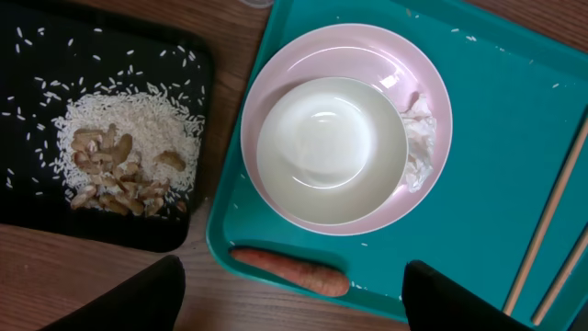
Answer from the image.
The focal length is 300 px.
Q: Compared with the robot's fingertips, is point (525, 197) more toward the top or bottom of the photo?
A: top
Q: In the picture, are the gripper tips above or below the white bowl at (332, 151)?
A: below
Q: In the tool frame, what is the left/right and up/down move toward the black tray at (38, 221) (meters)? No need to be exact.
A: 0.24 meters to the left / 0.10 meters down
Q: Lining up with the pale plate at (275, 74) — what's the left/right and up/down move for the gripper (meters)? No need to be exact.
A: 0.02 meters to the left / 0.03 meters up
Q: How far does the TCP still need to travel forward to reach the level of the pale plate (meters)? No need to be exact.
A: 0.19 meters
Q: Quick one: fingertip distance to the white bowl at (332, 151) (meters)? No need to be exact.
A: 0.19 meters
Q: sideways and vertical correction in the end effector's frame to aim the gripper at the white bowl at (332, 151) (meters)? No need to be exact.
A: 0.04 meters to the right / 0.04 meters down
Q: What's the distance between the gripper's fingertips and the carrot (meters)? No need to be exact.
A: 0.21 meters
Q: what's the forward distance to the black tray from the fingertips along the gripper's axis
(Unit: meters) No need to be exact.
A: 0.16 meters
